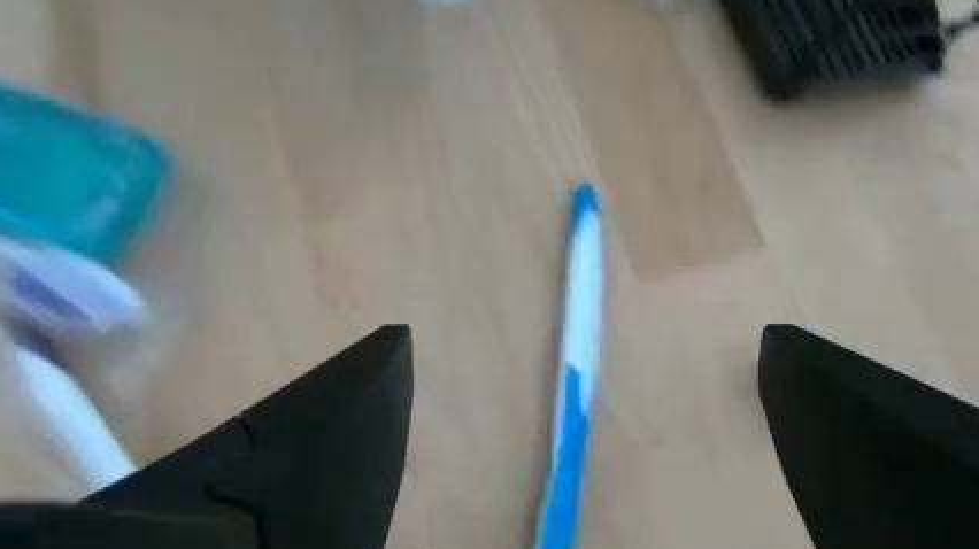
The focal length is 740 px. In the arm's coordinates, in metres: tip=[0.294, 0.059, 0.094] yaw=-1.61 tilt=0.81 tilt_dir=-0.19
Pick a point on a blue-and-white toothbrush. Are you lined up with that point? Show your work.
Blue-and-white toothbrush: at (566, 410)
Spot straight below the gripper: (496, 452)
Offset right in the image ~ 0.018 m
Offset up in the image ~ 0.011 m
Image right, in the arm's axes = (cos(yaw), sin(yaw)) = (cos(-1.61), sin(-1.61)) = (-0.039, -0.999)
Image up, in the arm's axes = (-sin(yaw), cos(yaw)) = (0.999, -0.039)
Move = offset right * image right + offset up * image up = 0.018 * (-0.039, -0.999) + 0.011 * (0.999, -0.039) = (0.010, -0.018) m
New position = tip + move = (0.294, 0.059) + (0.010, -0.018) = (0.304, 0.041) m
Distance to move = sqrt(0.010**2 + (-0.018)**2) = 0.021 m
Lined up (within 0.02 m)? 0.021 >= 0.02, so no
